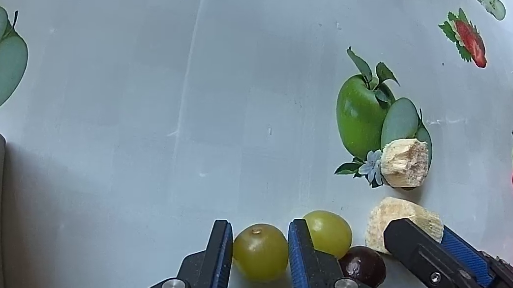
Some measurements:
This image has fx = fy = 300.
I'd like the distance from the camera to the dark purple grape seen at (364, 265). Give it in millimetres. That's 131 millimetres.
